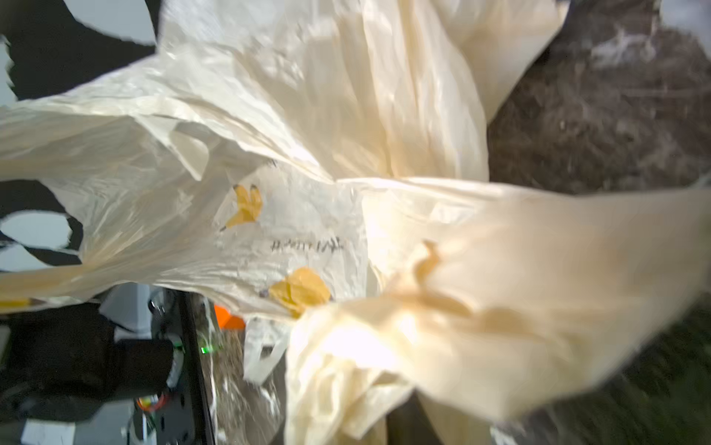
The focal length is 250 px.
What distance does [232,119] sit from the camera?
11.3 centimetres

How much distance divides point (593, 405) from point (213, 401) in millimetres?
177

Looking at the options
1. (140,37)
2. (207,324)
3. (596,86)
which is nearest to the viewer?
(596,86)

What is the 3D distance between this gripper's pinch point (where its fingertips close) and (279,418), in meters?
0.18

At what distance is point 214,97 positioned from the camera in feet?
0.37

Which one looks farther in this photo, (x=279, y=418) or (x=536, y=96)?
(x=279, y=418)

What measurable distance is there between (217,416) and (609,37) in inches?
12.14

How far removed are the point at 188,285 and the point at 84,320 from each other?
0.16 meters

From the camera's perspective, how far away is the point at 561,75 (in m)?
0.19

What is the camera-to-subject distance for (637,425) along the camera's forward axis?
0.12 meters

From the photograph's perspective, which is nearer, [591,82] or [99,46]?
[591,82]

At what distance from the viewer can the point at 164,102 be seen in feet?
0.40

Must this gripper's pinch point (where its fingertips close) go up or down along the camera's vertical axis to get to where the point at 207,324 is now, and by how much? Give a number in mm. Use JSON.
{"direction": "down", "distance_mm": 67}

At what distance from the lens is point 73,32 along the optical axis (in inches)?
13.00

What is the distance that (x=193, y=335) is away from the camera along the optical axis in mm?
333

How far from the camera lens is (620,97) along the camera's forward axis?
164mm

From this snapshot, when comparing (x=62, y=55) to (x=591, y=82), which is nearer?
(x=591, y=82)

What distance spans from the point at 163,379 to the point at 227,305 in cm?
17.9

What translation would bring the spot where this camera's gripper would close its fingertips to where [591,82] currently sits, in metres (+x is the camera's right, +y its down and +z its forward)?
(0.164, -0.147, 0.081)

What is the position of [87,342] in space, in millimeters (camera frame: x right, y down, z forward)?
(-271, 108, 254)

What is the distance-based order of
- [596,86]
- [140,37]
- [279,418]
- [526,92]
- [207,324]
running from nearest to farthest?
1. [596,86]
2. [526,92]
3. [279,418]
4. [207,324]
5. [140,37]

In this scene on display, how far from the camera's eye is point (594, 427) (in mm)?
124

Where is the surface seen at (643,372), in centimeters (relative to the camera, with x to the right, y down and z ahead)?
(14.3, 6.5, 12.1)

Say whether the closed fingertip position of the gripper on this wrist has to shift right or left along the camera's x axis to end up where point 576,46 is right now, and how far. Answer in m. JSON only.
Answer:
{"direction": "right", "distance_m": 0.165}

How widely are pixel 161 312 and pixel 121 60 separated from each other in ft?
1.15

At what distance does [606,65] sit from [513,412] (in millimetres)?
224

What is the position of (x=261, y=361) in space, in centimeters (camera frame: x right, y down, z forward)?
(-9.1, 12.4, 25.0)
